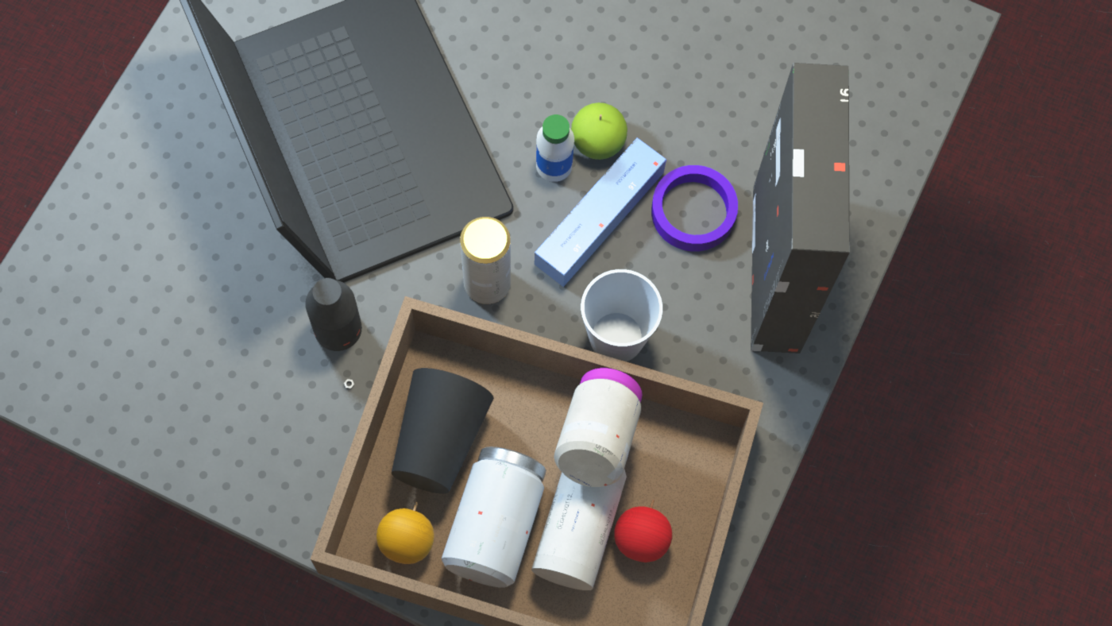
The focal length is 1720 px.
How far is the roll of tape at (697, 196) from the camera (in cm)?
206.0
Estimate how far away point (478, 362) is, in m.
1.902
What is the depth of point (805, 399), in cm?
189.9
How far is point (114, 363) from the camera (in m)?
1.896
